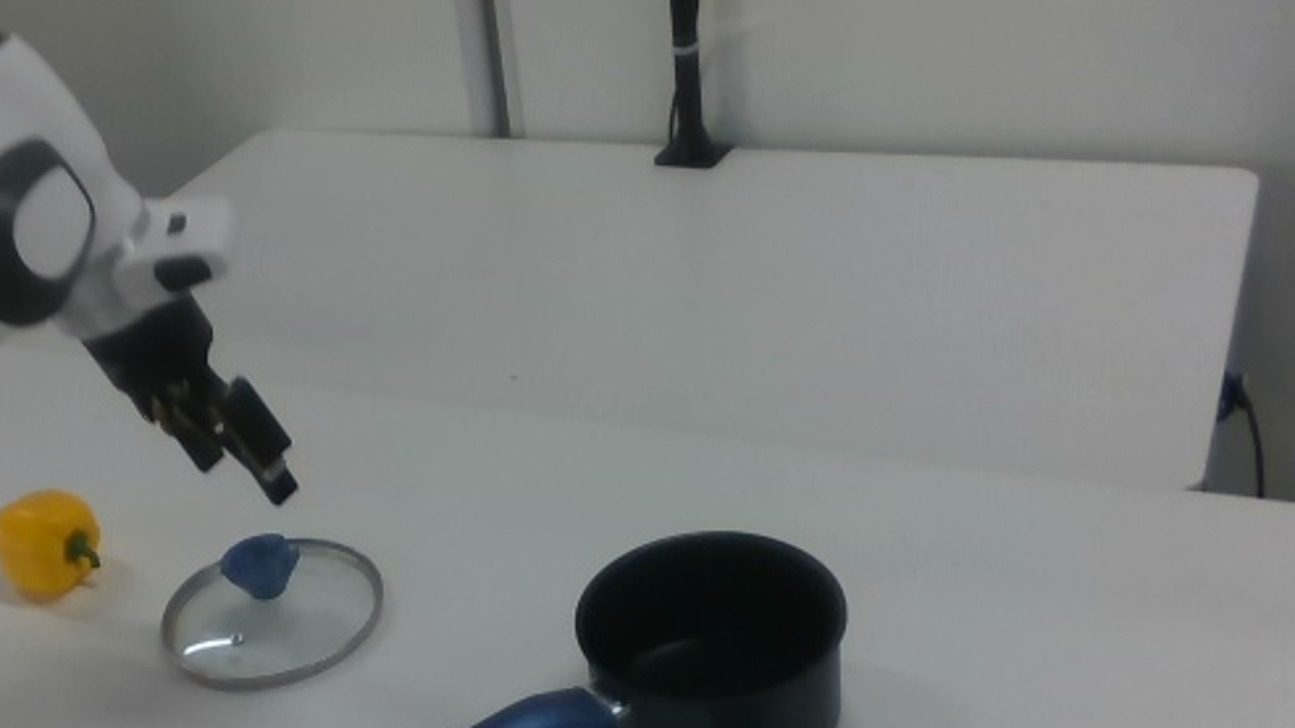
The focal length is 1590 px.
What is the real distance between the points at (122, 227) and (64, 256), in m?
0.081
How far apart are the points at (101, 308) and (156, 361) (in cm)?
5.3
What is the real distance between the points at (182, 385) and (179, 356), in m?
0.025
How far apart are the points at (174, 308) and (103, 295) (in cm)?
5.2
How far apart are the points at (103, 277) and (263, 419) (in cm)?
13.6
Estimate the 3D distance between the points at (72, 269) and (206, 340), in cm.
14.3
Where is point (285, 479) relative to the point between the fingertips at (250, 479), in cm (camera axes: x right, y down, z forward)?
2.9, 0.0, -5.1
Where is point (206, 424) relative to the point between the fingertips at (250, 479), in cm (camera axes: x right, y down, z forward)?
-2.0, -3.5, -7.2
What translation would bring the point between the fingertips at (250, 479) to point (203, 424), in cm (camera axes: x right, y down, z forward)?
-2.1, -3.5, -7.2
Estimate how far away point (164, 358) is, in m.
0.997
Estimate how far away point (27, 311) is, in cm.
86.4
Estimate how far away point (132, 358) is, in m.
0.993
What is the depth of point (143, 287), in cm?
95.8
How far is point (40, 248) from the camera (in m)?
0.861
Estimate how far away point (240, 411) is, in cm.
100.4
